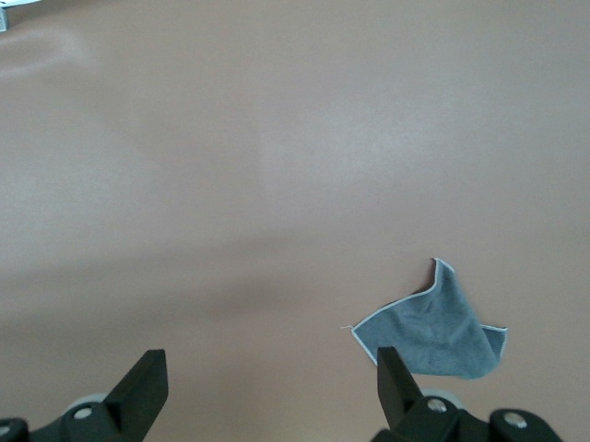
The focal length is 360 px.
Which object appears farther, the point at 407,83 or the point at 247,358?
the point at 247,358

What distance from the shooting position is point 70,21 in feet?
2.015

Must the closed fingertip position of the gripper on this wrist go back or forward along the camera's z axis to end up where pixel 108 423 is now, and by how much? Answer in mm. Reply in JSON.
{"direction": "back", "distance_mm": 63}

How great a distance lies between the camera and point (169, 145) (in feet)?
2.079

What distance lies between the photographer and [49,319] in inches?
26.68

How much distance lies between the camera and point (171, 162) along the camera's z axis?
63.7cm

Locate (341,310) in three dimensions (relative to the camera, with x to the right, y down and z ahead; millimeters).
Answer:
(81, 163, 656)

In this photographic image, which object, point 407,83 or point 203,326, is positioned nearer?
point 407,83

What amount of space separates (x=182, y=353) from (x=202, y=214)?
0.271 metres

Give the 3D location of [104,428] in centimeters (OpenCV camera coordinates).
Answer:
(-5.3, 5.7, 9.7)

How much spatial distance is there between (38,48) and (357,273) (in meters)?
0.690

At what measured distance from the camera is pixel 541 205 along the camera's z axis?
2.022 feet

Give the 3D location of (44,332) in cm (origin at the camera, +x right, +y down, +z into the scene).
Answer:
(-48.7, 21.3, 68.1)

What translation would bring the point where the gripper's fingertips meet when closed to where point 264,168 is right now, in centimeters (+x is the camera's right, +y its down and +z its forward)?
(-4.8, -15.6, 46.7)

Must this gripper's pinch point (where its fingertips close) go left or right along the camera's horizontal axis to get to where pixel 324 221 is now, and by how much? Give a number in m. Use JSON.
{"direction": "right", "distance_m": 0.058}

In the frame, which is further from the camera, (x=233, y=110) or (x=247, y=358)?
(x=247, y=358)

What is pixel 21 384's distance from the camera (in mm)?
695

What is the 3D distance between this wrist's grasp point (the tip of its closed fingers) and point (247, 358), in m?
0.554

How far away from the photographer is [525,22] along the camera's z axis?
0.579 meters

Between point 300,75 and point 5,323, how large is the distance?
72.7 centimetres

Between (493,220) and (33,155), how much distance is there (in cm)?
83.4

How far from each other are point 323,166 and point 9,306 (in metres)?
0.653

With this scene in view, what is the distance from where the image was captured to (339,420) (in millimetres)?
681

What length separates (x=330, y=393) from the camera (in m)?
0.675

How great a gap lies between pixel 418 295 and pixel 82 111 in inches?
27.03
